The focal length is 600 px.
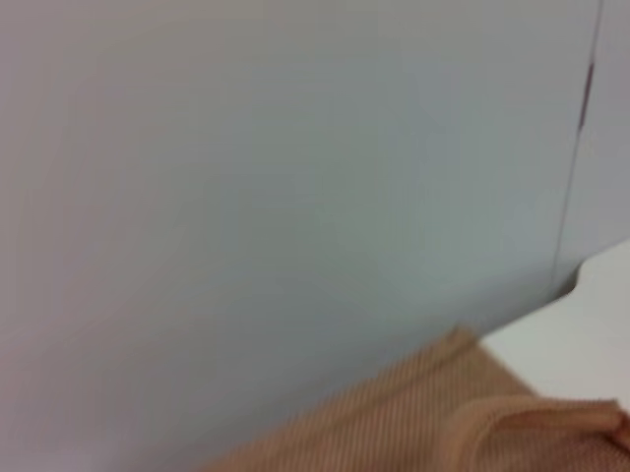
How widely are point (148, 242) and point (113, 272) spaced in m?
0.02

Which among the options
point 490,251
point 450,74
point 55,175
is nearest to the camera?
point 55,175

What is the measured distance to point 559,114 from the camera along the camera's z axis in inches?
15.94

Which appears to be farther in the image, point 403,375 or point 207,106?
point 403,375

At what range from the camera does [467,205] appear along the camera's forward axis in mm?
392

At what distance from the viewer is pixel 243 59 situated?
10.87 inches

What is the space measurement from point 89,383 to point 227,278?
3.36 inches

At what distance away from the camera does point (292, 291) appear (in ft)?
1.13

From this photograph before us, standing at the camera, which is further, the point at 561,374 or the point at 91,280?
the point at 561,374

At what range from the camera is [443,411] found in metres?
0.35

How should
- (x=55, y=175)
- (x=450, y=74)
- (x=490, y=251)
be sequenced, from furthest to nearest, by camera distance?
(x=490, y=251), (x=450, y=74), (x=55, y=175)

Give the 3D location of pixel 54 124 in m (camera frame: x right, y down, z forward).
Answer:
(-0.103, -0.047, 0.246)

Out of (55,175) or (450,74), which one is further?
(450,74)

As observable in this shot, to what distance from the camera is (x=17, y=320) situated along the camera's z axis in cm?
27.1

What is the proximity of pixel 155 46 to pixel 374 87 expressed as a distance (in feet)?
0.39

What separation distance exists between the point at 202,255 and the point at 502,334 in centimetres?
21.8

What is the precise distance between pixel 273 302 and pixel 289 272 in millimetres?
19

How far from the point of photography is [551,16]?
14.44 inches

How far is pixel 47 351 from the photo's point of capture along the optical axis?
283mm

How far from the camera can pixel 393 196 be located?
35.6 cm

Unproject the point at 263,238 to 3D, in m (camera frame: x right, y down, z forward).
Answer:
(-0.024, 0.000, 0.319)

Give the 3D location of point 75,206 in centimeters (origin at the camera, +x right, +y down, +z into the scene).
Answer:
(-10.2, -1.4, 26.4)

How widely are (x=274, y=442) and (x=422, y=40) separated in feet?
0.76
